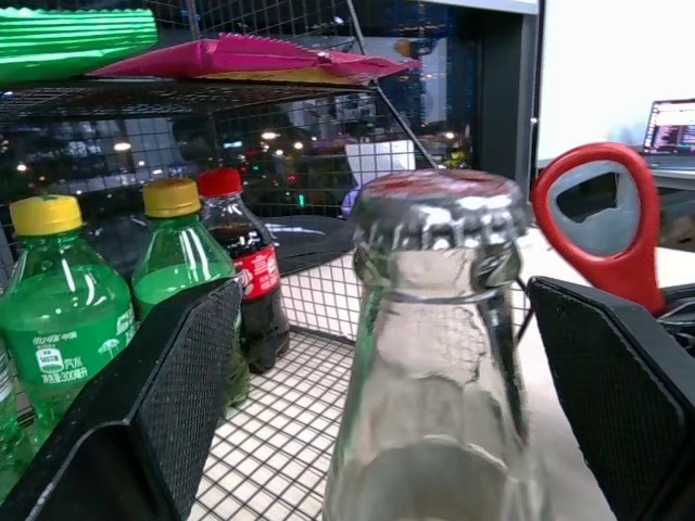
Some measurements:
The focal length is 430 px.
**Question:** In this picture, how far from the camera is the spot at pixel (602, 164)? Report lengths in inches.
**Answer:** The depth is 7.0in.

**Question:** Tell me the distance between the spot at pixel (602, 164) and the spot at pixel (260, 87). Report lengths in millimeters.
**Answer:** It comes to 161mm.

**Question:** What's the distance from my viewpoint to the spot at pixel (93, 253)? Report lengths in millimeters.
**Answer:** Roughly 235mm from the viewpoint.

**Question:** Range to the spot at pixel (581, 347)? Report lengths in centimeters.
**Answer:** 8.0cm from the camera.

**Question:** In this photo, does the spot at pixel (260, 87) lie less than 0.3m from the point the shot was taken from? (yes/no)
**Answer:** yes

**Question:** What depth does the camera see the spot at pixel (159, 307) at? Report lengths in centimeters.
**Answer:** I'd say 7.7cm.

